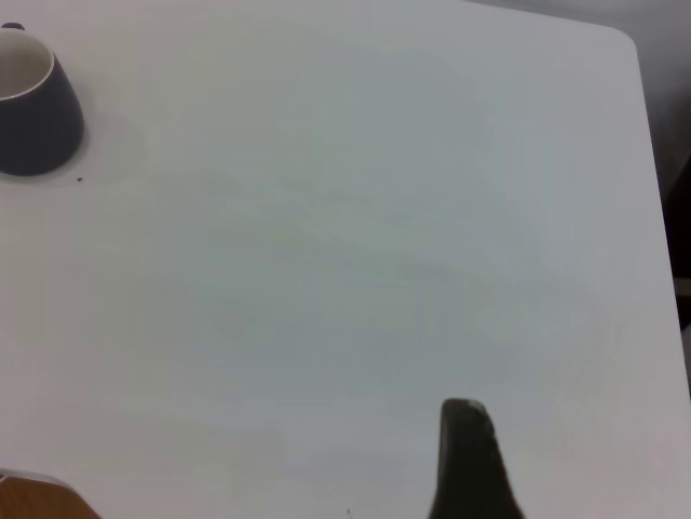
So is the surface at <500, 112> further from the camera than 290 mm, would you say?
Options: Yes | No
Yes
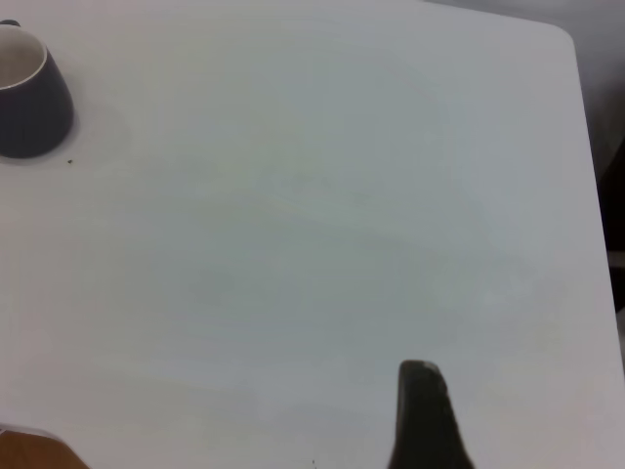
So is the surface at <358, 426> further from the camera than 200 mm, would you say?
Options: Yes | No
Yes
